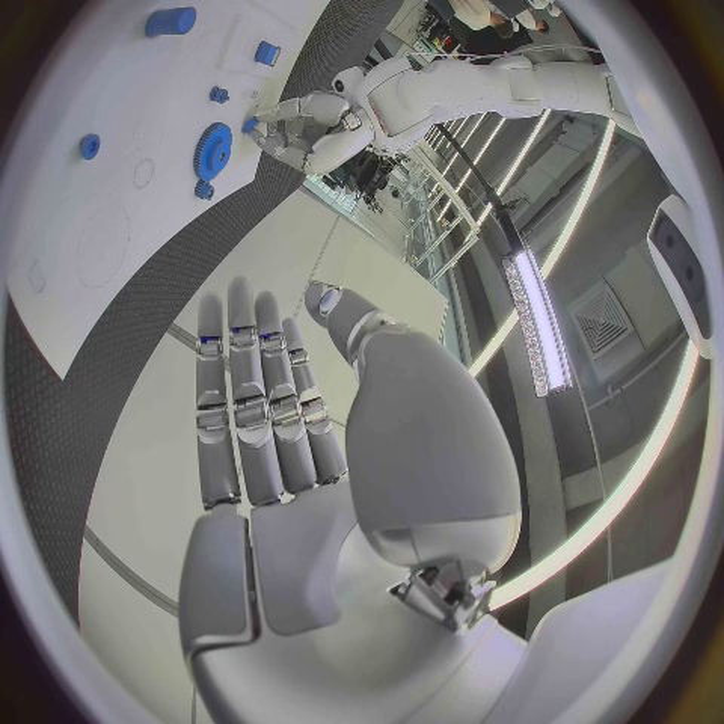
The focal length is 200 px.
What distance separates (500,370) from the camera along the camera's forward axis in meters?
2.049

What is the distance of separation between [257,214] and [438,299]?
1314 mm

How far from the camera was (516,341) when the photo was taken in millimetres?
1855

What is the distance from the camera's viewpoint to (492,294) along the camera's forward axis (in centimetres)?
227.2

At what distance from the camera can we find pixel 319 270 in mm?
1288

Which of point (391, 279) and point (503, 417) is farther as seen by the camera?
point (503, 417)

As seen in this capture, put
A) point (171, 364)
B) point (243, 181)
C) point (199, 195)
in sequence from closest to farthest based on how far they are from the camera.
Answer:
point (199, 195)
point (243, 181)
point (171, 364)

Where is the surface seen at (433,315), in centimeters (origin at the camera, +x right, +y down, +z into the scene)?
(59.3, -27.9, 144.4)

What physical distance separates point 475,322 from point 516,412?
1.097 meters

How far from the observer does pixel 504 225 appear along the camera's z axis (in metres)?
0.528

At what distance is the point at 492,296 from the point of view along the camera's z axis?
2.268m

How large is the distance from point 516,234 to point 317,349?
1159 millimetres

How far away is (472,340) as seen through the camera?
7.913 ft

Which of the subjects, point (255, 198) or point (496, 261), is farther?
point (496, 261)

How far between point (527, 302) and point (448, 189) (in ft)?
3.722

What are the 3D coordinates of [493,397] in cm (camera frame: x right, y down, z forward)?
(160.5, 32.2, 201.1)

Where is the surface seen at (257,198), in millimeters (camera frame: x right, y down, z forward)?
(-224, -303, 380)

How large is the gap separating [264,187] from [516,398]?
253.8cm

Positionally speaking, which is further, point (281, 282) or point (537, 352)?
point (281, 282)

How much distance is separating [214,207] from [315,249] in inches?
42.74

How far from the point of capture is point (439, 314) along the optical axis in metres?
1.448

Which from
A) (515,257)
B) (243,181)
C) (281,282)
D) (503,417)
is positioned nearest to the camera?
(243,181)

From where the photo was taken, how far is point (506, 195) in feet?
7.378
